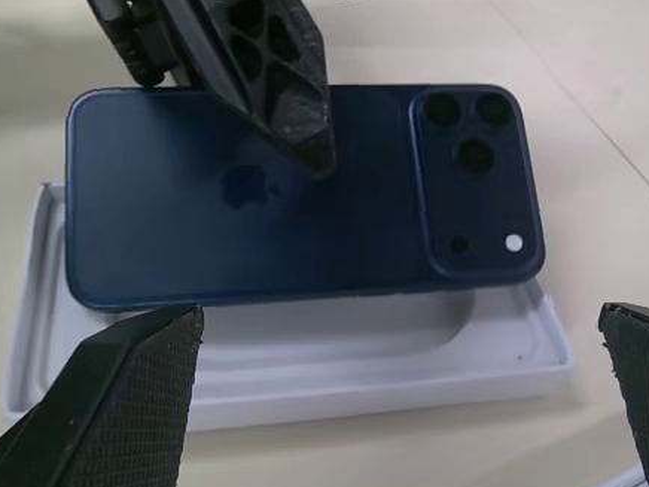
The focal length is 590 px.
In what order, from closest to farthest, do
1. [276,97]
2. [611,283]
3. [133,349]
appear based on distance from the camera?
[133,349]
[276,97]
[611,283]

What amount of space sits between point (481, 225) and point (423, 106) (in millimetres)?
41

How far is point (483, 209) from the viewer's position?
0.18m

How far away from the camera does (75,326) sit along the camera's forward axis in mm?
195

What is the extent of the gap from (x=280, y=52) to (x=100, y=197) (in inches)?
3.17

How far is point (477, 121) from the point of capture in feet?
0.61

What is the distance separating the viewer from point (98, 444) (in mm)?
63

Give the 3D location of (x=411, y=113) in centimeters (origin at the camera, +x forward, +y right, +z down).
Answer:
(18.4, 2.7, -4.0)

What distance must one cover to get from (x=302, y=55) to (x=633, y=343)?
3.28 inches

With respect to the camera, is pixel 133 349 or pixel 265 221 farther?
pixel 265 221

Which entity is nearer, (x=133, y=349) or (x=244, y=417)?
(x=133, y=349)

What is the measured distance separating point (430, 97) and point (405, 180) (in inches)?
1.09

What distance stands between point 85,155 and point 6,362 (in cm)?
6.8

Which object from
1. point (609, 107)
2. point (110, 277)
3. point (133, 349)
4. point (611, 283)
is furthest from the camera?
point (609, 107)

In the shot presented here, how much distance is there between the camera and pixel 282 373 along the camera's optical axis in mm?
192

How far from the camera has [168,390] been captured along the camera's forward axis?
0.08 meters

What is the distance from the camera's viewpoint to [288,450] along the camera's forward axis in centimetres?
18.1

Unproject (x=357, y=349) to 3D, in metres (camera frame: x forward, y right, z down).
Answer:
(0.201, 0.012, 0.037)

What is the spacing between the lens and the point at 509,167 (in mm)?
187

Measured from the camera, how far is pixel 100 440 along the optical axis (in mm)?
63

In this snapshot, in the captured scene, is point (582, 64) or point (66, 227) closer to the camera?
point (66, 227)

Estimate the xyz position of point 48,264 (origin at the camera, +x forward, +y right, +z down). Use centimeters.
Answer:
(21.2, -9.8, 0.8)

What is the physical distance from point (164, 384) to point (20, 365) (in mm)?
127
